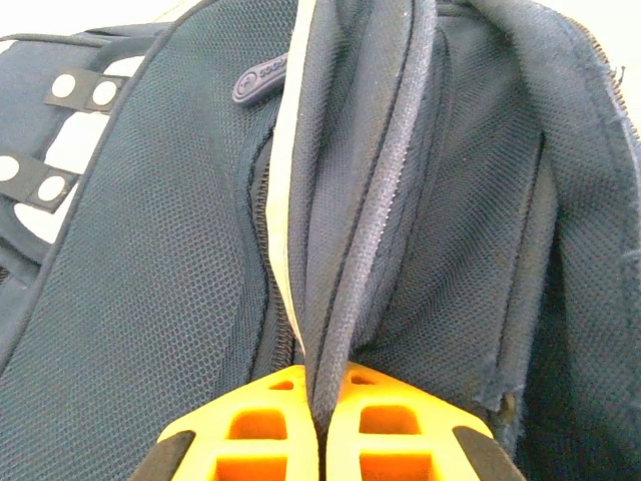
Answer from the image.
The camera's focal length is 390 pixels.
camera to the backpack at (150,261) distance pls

12.8 centimeters

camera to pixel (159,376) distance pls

11.6 centimeters

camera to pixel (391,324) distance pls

9.3 centimeters

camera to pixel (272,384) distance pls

8.0 centimeters

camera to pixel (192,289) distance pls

12.1 centimeters

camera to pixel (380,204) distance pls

7.3 centimeters

